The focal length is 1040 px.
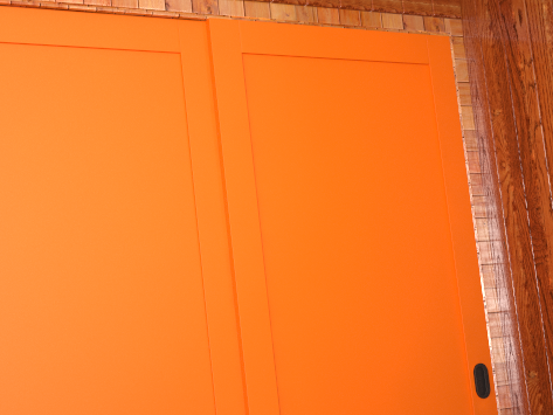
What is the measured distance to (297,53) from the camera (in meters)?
3.20

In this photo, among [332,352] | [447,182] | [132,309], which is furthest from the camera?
[447,182]

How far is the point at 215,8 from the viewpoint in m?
3.11

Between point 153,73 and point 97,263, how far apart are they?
23.0 inches

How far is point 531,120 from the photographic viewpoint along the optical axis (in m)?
3.19

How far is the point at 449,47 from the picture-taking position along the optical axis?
11.4ft

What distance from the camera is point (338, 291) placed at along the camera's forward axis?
10.2 feet

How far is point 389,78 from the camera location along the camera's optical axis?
3.35 metres

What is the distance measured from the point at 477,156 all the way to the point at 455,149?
0.09 m

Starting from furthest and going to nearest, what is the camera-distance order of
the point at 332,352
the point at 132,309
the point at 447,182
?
the point at 447,182 → the point at 332,352 → the point at 132,309

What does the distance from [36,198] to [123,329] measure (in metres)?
0.42

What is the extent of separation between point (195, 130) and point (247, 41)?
32 centimetres

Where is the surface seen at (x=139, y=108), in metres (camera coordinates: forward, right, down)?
(2.99, -0.39, -0.28)

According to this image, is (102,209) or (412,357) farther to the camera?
(412,357)

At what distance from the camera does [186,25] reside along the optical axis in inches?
122

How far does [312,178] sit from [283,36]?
0.44 metres

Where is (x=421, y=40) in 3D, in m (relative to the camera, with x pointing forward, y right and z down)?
(3.42, 0.48, -0.55)

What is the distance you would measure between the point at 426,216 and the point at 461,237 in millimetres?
140

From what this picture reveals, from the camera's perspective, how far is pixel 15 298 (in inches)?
107

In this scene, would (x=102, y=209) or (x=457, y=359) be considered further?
(x=457, y=359)

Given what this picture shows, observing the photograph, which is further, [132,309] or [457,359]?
[457,359]

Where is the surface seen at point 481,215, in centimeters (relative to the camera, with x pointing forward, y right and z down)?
(339, 67, 3)

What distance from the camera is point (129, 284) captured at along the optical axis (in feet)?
9.41
